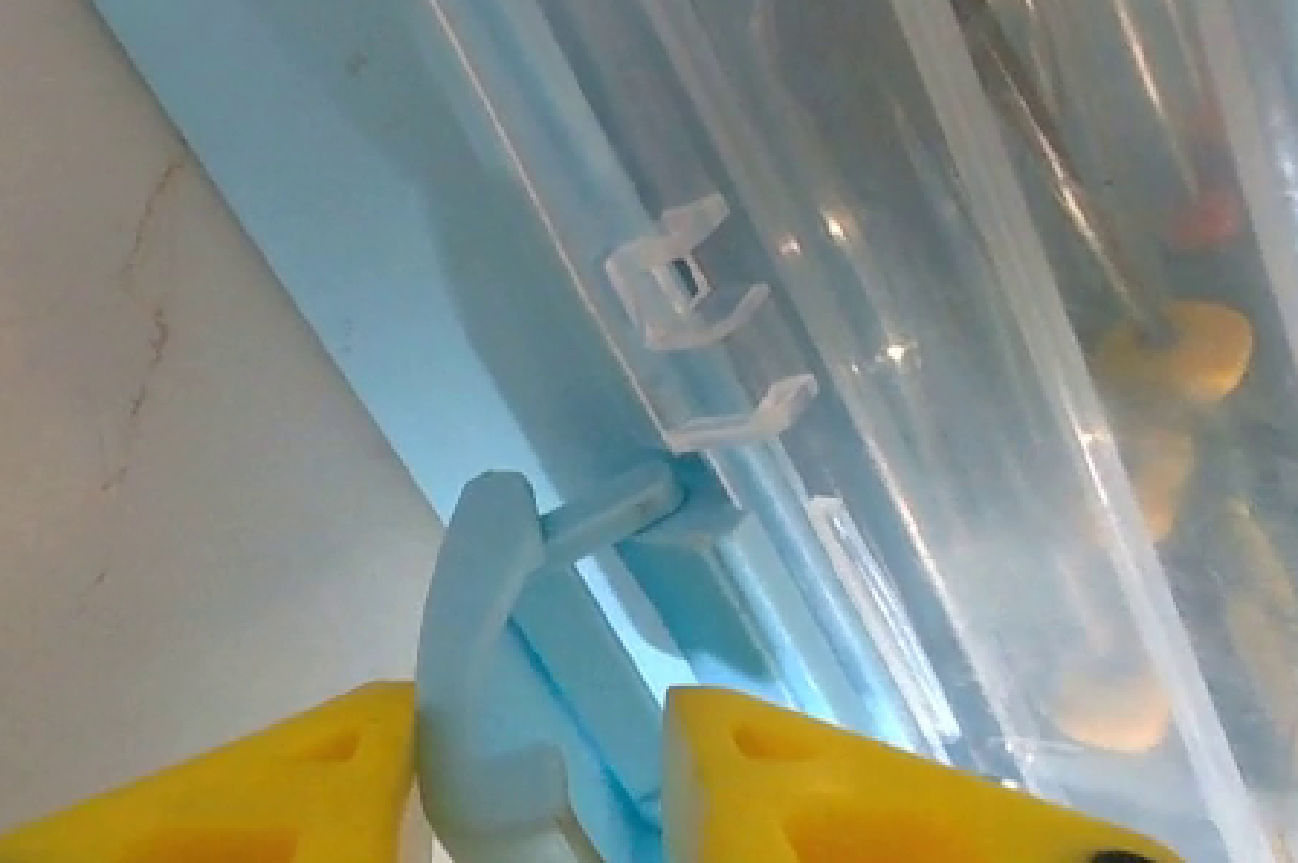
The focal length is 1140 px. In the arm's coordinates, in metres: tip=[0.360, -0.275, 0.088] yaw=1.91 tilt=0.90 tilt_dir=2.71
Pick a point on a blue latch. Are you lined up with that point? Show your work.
Blue latch: at (473, 615)
Where the gripper would land if it went straight down: (550, 746)
Offset right in the picture ≈ -0.004 m
Offset up in the picture ≈ 0.010 m
Picture right, in the arm's axes = (cos(yaw), sin(yaw)) = (cos(1.91), sin(1.91)) = (-0.333, 0.943)
Picture up, in the arm's axes = (-sin(yaw), cos(yaw)) = (-0.943, -0.333)
Move = offset right * picture right + offset up * picture up = -0.004 * (-0.333, 0.943) + 0.010 * (-0.943, -0.333) = (-0.008, -0.007) m
New position = tip + move = (0.360, -0.275) + (-0.008, -0.007) = (0.352, -0.282) m
Distance to move = sqrt((-0.008)^2 + (-0.007)^2) = 0.011 m
Lined up (within 0.02 m)? 0.011 < 0.02, so yes
